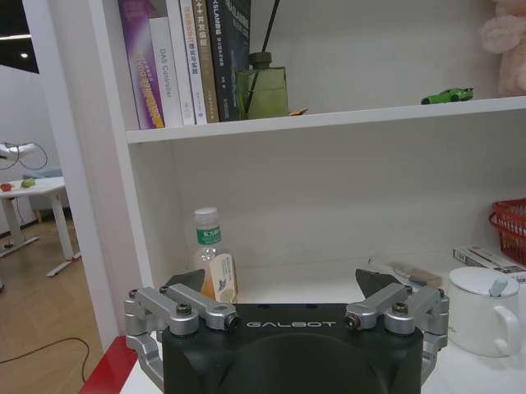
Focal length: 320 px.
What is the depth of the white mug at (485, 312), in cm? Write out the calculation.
Actual size ≈ 12.0 cm
Opposite edges: (484, 268), (486, 355)
Apparent size = √((486 − 484)² + (355 − 268)²) = 87 px
Depth = focal length × actual size / apparent size = 320 × 12.0 / 87 = 44.1 cm
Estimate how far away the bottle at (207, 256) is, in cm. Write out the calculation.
Actual size ≈ 6.2 cm
Opposite edges: (194, 259), (229, 253)
Apparent size = √((229 − 194)² + (259 − 253)²) = 36 px
Depth = focal length × actual size / apparent size = 320 × 6.2 / 36 = 55.1 cm
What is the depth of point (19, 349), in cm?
179.6
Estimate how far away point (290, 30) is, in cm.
67.1
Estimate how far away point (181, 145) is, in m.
0.723
